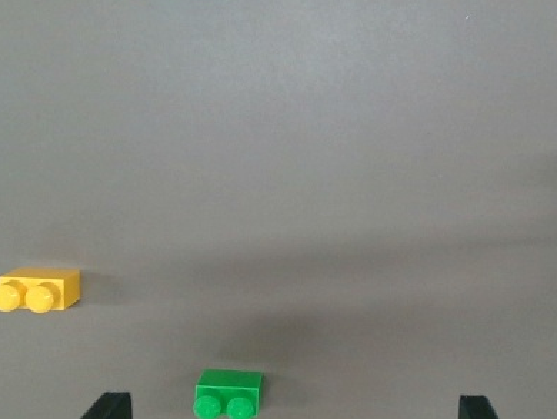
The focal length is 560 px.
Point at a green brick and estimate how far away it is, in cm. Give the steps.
Location: (232, 392)
Edges: (196, 393), (258, 398)
Size in pixels = √((258 - 196)² + (398 - 393)²) = 62 px
True size ≈ 6.2 cm
Distance = focal length × true size / size in pixels = 560 × 6.2 / 62 = 56.0 cm
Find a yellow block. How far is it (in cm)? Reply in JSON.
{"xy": [40, 291], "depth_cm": 51.5}
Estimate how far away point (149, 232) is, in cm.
56.2
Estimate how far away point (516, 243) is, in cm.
57.5
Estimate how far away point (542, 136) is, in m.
0.563
